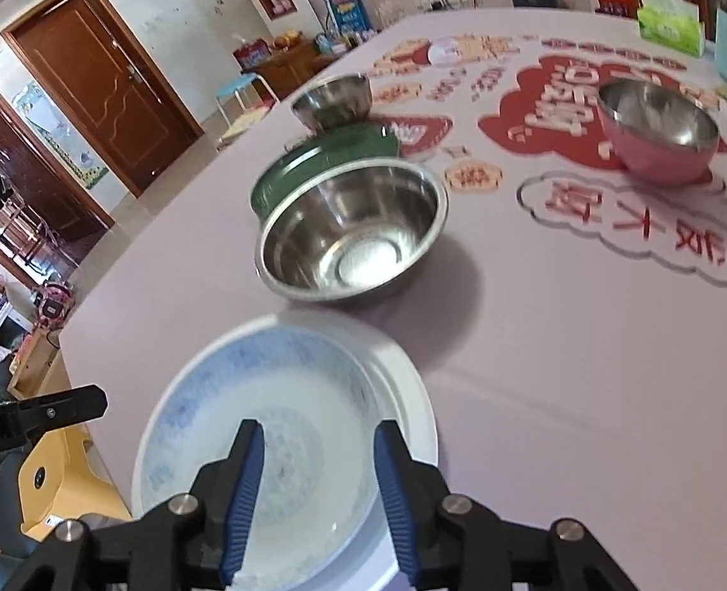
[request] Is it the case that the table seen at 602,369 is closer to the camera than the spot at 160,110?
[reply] Yes
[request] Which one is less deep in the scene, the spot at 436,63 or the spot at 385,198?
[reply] spot at 385,198
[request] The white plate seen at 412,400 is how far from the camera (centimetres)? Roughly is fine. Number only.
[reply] 21
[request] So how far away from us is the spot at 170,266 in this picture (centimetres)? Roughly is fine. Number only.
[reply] 44
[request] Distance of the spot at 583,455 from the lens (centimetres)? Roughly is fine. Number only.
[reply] 18
